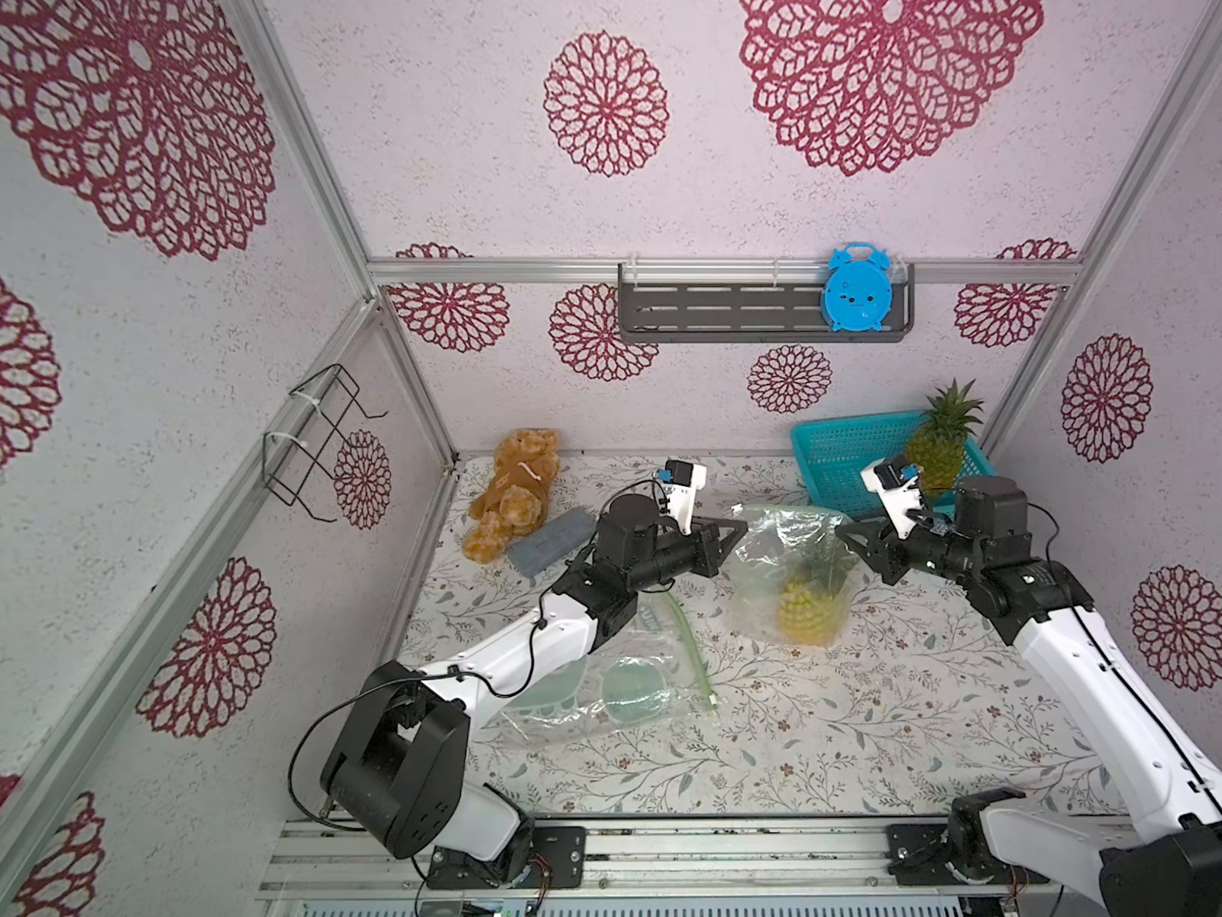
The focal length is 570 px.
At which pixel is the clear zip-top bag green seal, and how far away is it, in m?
(658, 670), 0.918 m
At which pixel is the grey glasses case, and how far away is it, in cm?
(538, 550), 103.8 cm
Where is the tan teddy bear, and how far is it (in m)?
(512, 505), 0.946 m
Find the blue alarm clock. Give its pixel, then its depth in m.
(858, 288), 0.904 m
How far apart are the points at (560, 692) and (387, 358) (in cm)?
68.5
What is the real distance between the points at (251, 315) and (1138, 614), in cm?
131.7
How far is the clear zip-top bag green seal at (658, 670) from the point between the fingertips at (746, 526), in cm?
30.1
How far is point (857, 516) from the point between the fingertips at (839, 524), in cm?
2.6
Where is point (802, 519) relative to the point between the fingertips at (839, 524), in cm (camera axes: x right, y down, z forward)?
-4.8, -0.7, 0.7
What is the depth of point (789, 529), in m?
0.768
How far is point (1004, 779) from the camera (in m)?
0.821
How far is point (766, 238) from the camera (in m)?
0.925
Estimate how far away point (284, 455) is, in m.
0.736
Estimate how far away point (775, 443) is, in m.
1.259
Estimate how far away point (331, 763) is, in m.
0.451
